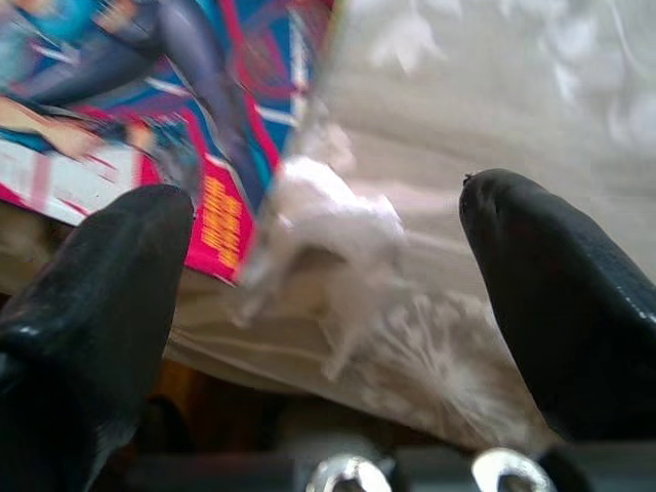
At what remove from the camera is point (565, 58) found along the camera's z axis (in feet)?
0.577

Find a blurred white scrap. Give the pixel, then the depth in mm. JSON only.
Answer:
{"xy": [328, 220], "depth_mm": 165}

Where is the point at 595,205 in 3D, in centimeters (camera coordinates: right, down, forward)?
(11.0, -1.5, 16.6)

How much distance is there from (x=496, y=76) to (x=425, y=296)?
10.0cm

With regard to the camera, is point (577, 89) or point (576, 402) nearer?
point (576, 402)

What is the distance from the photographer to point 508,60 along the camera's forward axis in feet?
0.580

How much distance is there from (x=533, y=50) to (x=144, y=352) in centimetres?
19.2

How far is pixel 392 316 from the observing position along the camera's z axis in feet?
0.551

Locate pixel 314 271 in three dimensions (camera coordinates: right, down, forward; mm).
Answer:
(-5, 12, 166)

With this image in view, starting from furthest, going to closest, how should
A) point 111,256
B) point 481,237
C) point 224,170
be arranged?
point 224,170 > point 481,237 > point 111,256

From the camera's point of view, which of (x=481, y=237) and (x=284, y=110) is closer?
(x=481, y=237)

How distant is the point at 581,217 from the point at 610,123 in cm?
13.5

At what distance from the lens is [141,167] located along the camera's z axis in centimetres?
16.9

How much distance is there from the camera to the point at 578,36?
17.7 cm

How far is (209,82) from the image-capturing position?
0.559 ft

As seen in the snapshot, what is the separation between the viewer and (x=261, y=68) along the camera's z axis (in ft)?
0.558

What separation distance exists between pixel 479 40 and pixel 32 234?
0.709ft

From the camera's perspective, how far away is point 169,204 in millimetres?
81
